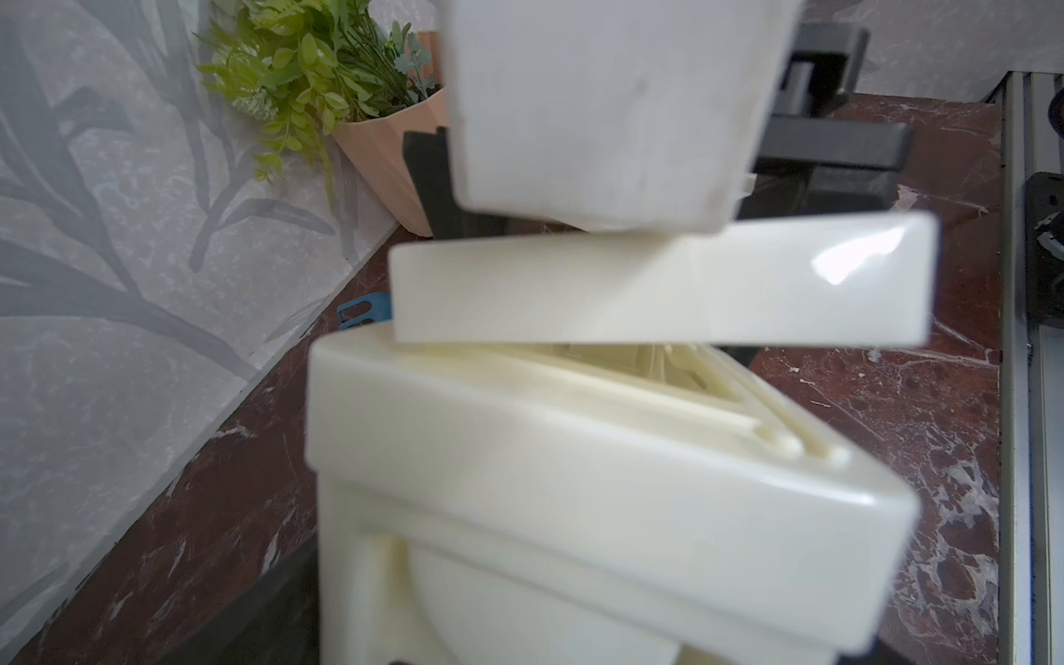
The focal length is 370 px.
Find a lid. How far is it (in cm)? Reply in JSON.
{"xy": [663, 281], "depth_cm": 5.3}
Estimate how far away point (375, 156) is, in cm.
43.2
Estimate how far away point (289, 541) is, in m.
0.37
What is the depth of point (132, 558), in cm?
39.0
